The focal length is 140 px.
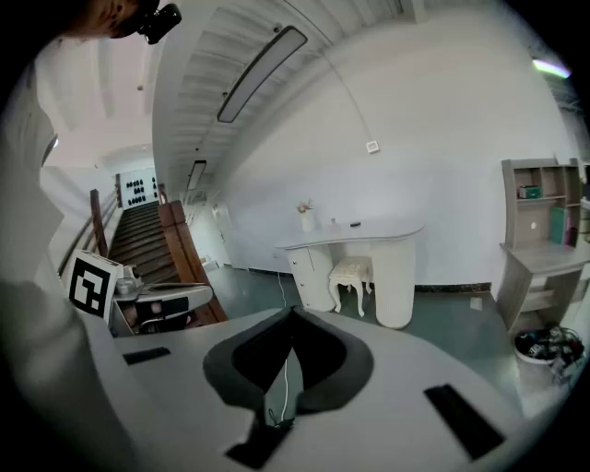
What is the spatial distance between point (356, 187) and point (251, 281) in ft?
7.835

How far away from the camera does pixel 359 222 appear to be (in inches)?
39.96

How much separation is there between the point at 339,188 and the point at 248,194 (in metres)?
1.571

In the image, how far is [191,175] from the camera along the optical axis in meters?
2.063

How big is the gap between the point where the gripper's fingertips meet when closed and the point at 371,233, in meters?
0.756

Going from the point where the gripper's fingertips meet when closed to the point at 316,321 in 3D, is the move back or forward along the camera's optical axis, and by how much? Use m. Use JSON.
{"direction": "back", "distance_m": 0.022}

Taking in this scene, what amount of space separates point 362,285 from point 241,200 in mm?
2331

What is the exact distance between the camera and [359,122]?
90.0 cm

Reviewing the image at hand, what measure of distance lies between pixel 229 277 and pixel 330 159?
3321 mm

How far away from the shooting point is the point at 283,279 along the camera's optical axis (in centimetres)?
218.3

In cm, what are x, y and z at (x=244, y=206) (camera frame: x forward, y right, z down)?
(238.9, -90.6, -55.5)

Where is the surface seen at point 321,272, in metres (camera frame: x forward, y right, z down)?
(1.121, 0.217, 0.295)

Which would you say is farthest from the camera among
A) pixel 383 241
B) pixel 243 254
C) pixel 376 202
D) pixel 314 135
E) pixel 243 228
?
pixel 243 254

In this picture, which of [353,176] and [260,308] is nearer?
[353,176]

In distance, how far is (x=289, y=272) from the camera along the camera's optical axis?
2.109 meters

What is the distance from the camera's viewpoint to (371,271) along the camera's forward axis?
1.236 meters

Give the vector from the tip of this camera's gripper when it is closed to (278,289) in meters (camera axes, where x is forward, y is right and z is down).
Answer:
(1.825, -0.228, 0.716)

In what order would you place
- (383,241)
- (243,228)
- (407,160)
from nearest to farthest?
1. (383,241)
2. (407,160)
3. (243,228)

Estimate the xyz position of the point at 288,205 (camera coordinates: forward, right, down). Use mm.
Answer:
(1719, -89, -400)

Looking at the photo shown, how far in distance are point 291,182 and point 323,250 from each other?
35.68 inches

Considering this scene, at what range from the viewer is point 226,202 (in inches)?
112.23

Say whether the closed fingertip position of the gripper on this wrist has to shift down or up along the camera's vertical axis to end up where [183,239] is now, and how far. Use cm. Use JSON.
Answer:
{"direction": "up", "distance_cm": 3.8}

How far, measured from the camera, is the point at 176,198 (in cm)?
295.5

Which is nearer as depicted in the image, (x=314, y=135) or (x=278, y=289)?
(x=314, y=135)

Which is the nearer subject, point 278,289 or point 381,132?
point 381,132

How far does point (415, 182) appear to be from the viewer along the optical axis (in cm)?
80.9

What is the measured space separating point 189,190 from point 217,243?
206.0 cm
